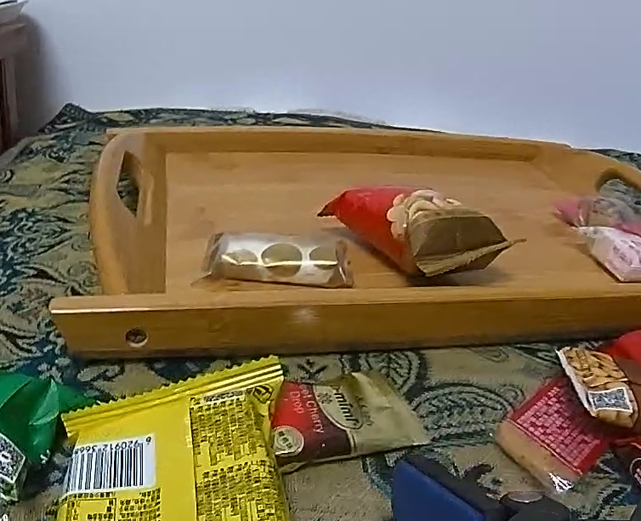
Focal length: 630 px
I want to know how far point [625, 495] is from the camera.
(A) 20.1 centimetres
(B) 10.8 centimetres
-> (A) 20.1 centimetres
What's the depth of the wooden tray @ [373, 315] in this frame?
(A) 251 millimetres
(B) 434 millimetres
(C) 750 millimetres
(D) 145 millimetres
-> (A) 251 millimetres
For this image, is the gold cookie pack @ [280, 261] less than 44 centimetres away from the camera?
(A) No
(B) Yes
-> (B) Yes
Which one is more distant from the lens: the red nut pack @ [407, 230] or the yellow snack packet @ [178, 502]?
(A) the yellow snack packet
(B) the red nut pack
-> (B) the red nut pack
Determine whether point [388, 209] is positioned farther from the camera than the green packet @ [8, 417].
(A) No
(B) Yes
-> (B) Yes
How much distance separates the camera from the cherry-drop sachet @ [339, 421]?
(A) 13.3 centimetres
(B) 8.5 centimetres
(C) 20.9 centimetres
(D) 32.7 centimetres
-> (C) 20.9 centimetres
